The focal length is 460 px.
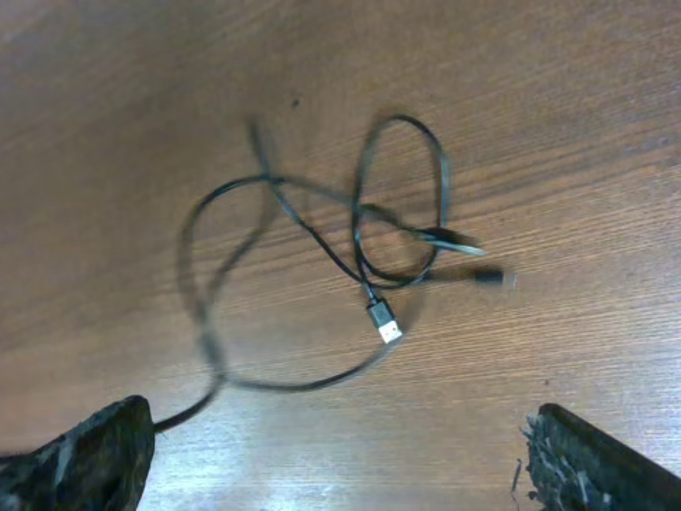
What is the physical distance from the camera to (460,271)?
29.3cm

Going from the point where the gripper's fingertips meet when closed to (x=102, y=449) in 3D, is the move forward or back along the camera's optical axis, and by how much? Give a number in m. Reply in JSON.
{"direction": "back", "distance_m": 0.019}

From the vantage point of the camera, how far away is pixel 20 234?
45.8 cm

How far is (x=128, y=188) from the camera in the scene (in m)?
0.39

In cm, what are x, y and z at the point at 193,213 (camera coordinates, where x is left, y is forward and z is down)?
(11.7, 36.9, -3.3)

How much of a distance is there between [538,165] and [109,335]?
0.39 meters

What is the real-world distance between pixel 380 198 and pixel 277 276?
0.10 m

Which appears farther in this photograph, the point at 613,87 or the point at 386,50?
the point at 386,50

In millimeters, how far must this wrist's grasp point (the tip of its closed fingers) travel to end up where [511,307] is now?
215

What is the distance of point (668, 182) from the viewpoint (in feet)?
0.79

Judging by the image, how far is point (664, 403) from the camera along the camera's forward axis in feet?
0.84

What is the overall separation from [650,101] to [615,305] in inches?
4.44

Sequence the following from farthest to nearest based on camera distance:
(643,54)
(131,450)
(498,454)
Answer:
1. (498,454)
2. (643,54)
3. (131,450)

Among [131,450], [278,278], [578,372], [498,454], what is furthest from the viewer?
[278,278]

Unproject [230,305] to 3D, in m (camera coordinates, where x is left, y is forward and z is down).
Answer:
(0.087, 0.368, 0.040)

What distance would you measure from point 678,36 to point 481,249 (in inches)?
5.85

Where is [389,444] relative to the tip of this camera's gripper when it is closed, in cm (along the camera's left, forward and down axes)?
(-3.4, 23.5, 10.1)

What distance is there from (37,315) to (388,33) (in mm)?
430

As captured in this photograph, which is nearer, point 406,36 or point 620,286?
point 620,286

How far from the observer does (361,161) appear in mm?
309

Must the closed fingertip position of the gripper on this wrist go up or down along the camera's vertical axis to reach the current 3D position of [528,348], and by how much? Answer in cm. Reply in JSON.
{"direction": "down", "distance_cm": 2.3}

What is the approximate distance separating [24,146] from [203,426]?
12.31 inches

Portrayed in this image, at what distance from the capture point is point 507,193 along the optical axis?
0.902 feet

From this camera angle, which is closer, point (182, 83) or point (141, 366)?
point (182, 83)

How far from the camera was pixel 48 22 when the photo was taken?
1.324ft

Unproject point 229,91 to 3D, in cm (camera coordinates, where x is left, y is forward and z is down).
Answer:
(8.2, 34.1, -12.1)

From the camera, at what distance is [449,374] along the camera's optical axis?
30.5 cm
